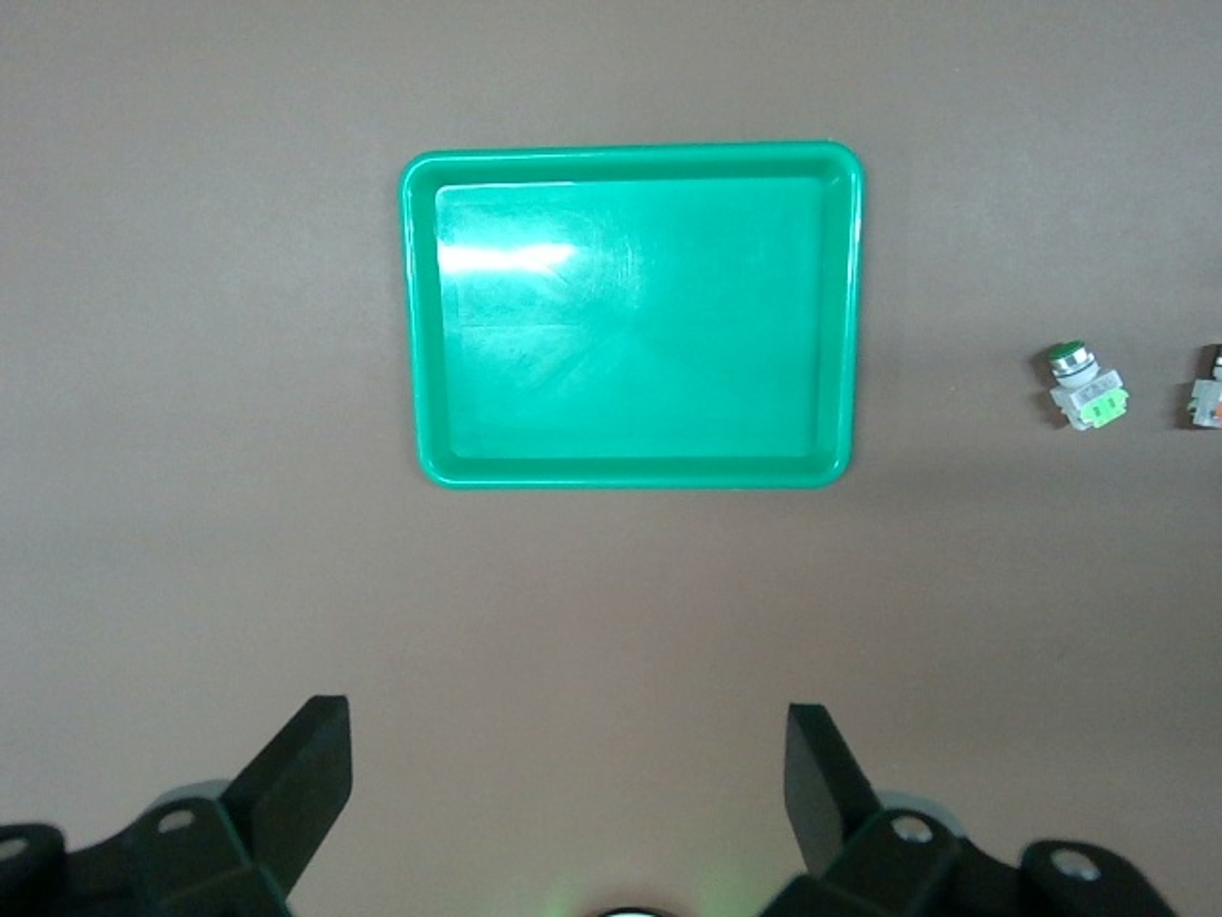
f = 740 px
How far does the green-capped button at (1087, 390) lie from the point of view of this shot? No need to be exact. 55 cm
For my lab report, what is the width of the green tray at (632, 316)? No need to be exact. 34 cm
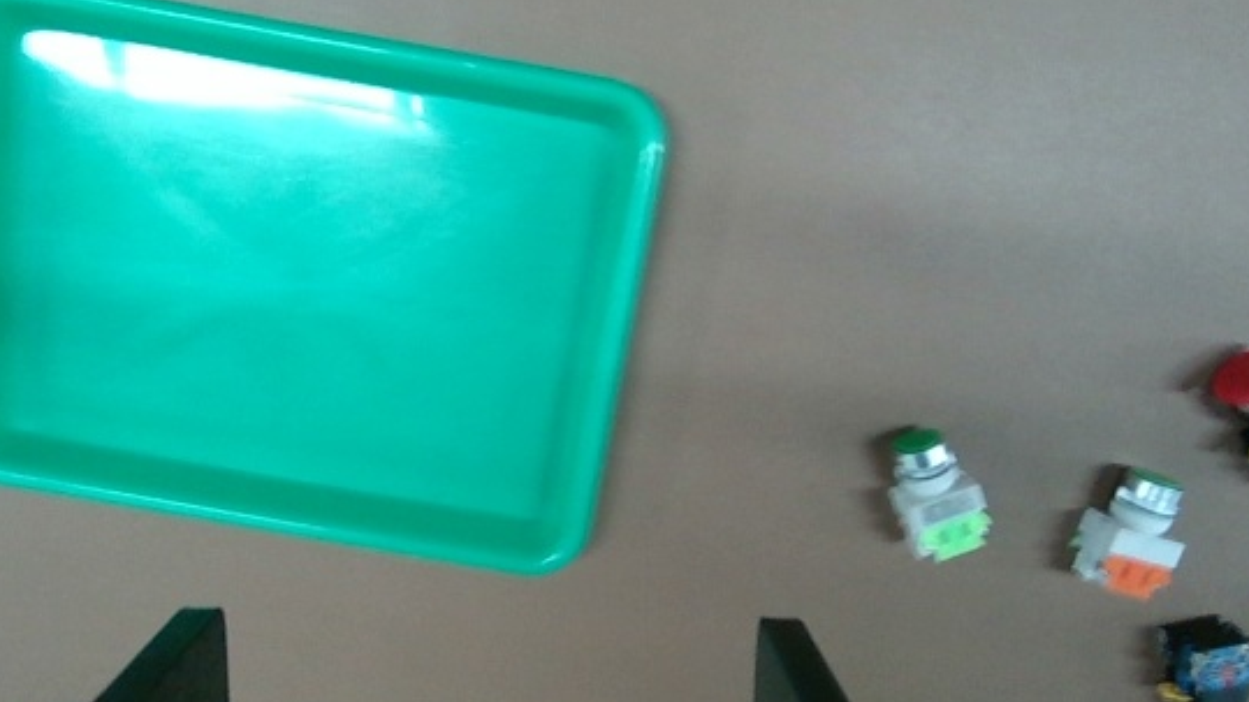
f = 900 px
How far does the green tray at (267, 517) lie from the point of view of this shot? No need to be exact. 47 cm
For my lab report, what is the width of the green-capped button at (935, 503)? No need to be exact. 4 cm
